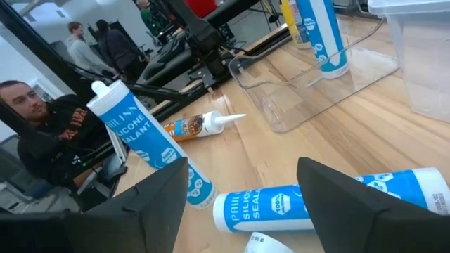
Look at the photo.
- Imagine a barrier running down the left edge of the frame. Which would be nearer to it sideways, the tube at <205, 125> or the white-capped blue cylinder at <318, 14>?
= the tube
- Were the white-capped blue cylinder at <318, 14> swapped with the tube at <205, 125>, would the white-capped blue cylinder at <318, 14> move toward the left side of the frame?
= yes
